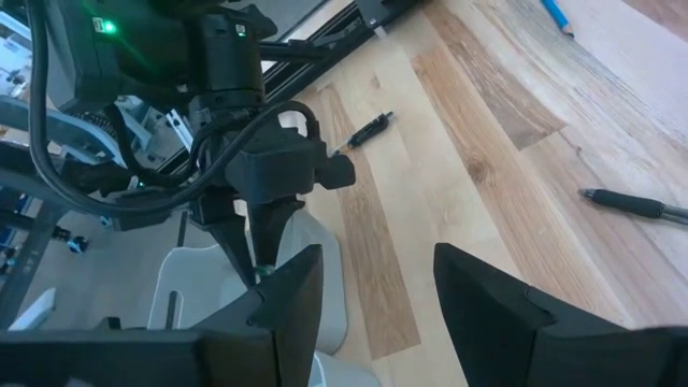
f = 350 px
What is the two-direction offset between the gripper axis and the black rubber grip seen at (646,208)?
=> right by 17.8 cm / down by 2.7 cm
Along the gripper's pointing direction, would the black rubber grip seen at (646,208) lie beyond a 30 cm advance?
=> no
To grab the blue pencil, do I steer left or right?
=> right
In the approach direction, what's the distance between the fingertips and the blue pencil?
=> 24.8 cm
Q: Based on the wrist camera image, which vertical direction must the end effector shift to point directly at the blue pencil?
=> up
